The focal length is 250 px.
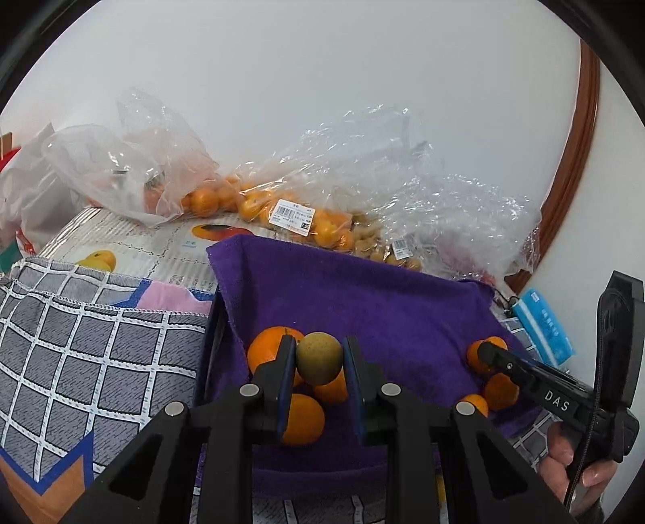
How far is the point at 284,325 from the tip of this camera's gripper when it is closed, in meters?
0.079

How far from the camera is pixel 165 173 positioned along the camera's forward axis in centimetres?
19.2

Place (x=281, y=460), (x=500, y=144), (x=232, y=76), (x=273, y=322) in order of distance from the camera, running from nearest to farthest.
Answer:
(x=281, y=460) → (x=273, y=322) → (x=232, y=76) → (x=500, y=144)

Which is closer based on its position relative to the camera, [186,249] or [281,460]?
[281,460]

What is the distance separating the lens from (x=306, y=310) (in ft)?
0.740

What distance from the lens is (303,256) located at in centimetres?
24.7

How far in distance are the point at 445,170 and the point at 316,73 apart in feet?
0.951

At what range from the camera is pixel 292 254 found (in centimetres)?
24.2

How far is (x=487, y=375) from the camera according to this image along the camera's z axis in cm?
20.6

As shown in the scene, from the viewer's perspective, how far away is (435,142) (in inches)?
14.25

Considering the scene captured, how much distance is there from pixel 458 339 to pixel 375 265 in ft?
0.440

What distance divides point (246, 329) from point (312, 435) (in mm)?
90

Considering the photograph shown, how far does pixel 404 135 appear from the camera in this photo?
274 mm

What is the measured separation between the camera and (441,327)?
0.265 metres

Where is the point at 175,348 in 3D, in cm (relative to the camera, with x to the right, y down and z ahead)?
(-10.2, 4.9, 15.1)

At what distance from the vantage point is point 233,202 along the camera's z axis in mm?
327

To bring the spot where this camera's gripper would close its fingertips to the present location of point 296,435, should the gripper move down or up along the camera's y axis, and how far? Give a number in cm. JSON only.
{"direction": "down", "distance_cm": 5.0}

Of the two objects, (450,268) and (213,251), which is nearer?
(213,251)

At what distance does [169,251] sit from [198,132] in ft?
0.736

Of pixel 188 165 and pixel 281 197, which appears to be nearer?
pixel 188 165

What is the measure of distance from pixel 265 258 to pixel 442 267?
0.928 ft

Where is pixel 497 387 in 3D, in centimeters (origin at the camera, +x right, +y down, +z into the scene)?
(17.7, 10.6, 18.1)

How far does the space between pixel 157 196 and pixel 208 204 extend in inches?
3.07

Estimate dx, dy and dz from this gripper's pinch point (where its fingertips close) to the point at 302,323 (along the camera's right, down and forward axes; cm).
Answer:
(-1.4, 0.3, 8.2)

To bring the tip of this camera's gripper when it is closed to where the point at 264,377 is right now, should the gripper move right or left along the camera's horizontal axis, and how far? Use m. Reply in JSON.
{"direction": "left", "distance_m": 0.019}

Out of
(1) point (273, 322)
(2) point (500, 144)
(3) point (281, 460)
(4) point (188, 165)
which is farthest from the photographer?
(2) point (500, 144)

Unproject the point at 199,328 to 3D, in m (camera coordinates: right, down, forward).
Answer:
(-0.092, 0.037, 0.173)
